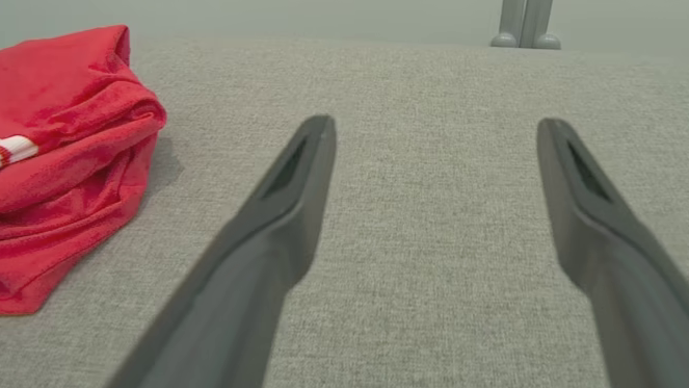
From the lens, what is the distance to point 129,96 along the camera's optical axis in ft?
0.86

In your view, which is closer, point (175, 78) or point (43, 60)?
point (43, 60)

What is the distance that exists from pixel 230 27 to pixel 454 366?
0.66m

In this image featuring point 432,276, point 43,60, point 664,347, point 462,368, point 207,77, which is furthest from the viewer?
point 207,77

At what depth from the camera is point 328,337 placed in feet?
0.71

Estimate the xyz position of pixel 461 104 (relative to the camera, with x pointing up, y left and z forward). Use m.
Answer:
(0.059, -0.078, 0.328)

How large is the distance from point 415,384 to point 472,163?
126 mm

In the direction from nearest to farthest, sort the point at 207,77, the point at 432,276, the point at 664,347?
the point at 664,347 → the point at 432,276 → the point at 207,77

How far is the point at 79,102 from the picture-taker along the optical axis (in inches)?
10.20

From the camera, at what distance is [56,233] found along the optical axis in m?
0.25

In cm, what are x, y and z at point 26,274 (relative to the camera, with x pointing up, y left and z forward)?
(-3.2, 13.0, 23.4)

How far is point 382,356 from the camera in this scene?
0.21 metres

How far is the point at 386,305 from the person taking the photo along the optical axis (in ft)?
0.73

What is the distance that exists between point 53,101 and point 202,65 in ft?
0.49

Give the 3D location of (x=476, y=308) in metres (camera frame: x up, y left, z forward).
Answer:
(-0.047, -0.055, 0.216)

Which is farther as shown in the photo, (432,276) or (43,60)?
(43,60)

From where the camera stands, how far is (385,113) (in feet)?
1.06

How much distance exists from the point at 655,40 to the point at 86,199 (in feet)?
2.47

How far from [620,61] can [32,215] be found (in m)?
0.40

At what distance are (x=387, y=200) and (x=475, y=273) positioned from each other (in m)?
0.06

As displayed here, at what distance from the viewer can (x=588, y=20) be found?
2.208ft

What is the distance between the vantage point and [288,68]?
38.5 cm

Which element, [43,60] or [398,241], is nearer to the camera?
[398,241]
